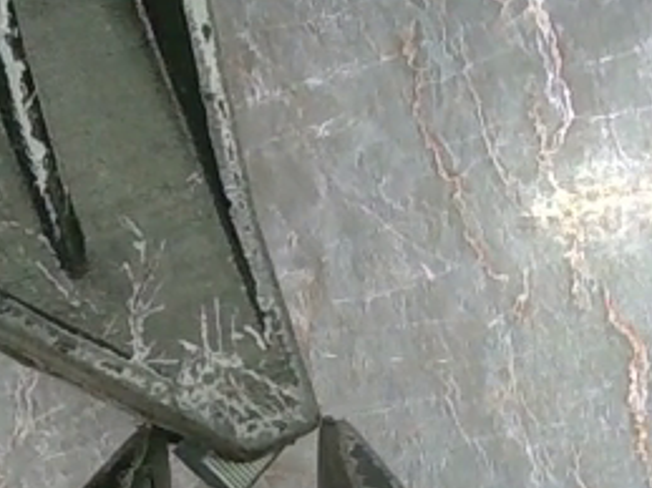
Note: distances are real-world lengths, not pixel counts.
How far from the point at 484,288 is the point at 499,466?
0.04 metres

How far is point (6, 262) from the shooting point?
4.36 inches

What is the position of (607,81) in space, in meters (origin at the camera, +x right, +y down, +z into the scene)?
(0.065, -0.037, 0.236)

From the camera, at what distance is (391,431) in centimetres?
23.4

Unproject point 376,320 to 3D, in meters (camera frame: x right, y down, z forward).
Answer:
(0.012, 0.019, 0.238)

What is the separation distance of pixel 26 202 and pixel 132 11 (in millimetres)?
27

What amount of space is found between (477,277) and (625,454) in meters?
0.05

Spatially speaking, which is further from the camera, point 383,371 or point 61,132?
point 383,371

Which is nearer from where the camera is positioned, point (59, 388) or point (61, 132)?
point (61, 132)

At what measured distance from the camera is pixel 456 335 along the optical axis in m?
0.23

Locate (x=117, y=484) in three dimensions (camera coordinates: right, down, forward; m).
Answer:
(-0.025, 0.028, 0.114)

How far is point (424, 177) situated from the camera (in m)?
0.24

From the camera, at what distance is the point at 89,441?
24.6 cm

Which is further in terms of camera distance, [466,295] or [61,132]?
[466,295]

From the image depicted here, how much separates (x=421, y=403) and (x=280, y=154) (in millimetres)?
70

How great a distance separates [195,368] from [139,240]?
0.056 feet

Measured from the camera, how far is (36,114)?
0.11m

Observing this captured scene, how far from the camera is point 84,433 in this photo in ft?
0.81

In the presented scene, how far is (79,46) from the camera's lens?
0.12m

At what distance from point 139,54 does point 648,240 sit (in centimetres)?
14.8

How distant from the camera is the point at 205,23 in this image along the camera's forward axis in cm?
11.6
